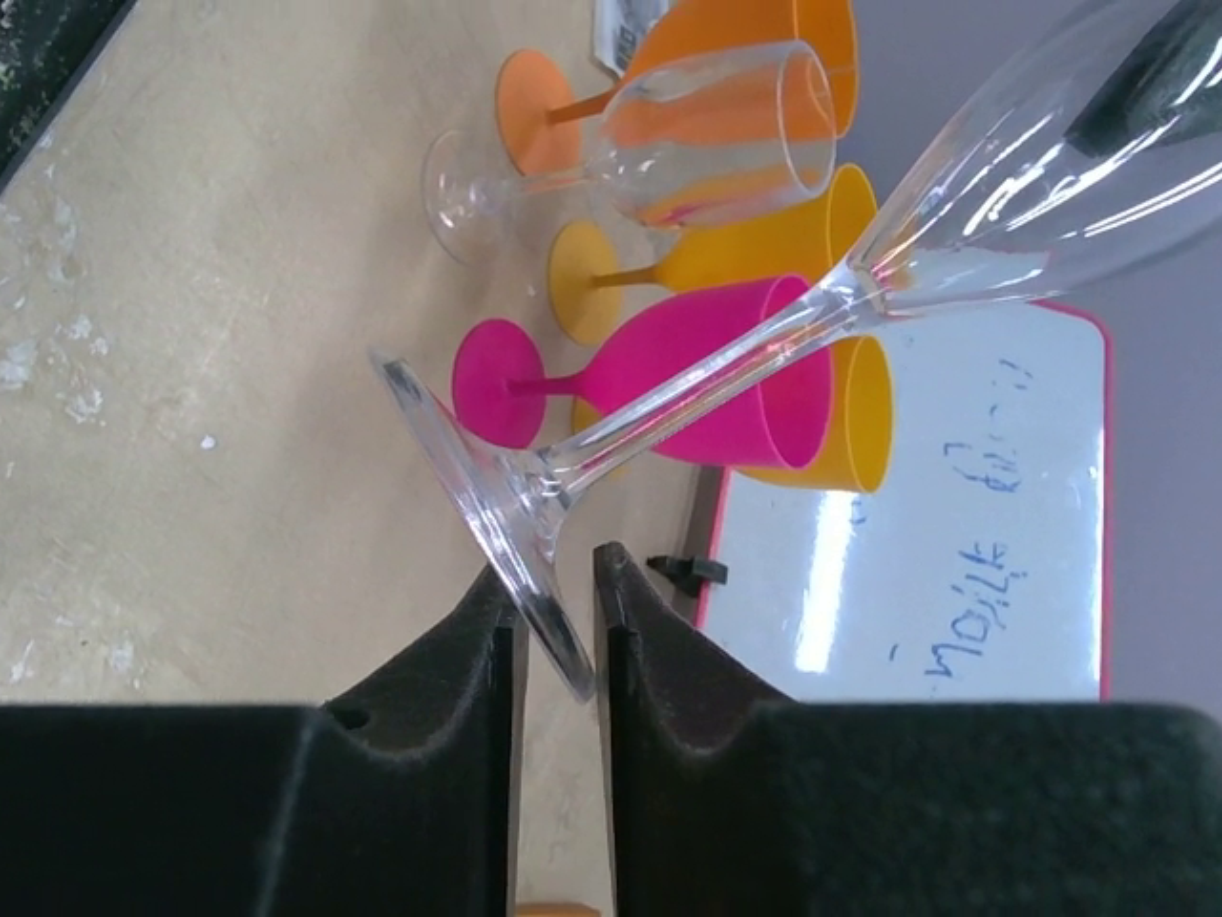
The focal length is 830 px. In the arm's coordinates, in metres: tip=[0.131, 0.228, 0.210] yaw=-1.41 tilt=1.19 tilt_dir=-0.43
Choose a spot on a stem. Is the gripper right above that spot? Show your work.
Stem: at (833, 310)
Where the gripper would land: (61, 512)
Offset right in the image ≈ 0.033 m
Offset up in the image ≈ 0.044 m
Image right, in the arm's axes = (cos(yaw), sin(yaw)) = (cos(-1.41), sin(-1.41)) = (0.160, -0.987)
Image up, in the arm's axes = (-sin(yaw), cos(yaw)) = (0.987, 0.160)
Move = offset right × image right + offset up × image up = 0.033 × (0.160, -0.987) + 0.044 × (0.987, 0.160) = (0.049, -0.026) m
Goal = tip + move = (0.131, 0.228) + (0.049, -0.026) = (0.180, 0.202) m
Distance to move = √(0.049² + (-0.026)²) = 0.055 m
Lined up (within 0.02 m)? 0.055 ≥ 0.02, so no
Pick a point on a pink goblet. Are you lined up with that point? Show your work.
Pink goblet: at (760, 430)
Where the gripper would land: (61, 512)
Offset right in the image ≈ 0.187 m
Offset up in the image ≈ 0.028 m
Image right, in the arm's axes = (cos(yaw), sin(yaw)) = (cos(-1.41), sin(-1.41)) = (0.160, -0.987)
Image up, in the arm's axes = (-sin(yaw), cos(yaw)) = (0.987, 0.160)
Move = offset right × image right + offset up × image up = 0.187 × (0.160, -0.987) + 0.028 × (0.987, 0.160) = (0.058, -0.180) m
Goal = tip + move = (0.131, 0.228) + (0.058, -0.180) = (0.189, 0.048) m
Distance to move = √(0.058² + (-0.180)²) = 0.189 m
Lined up (within 0.02 m)? 0.189 ≥ 0.02, so no
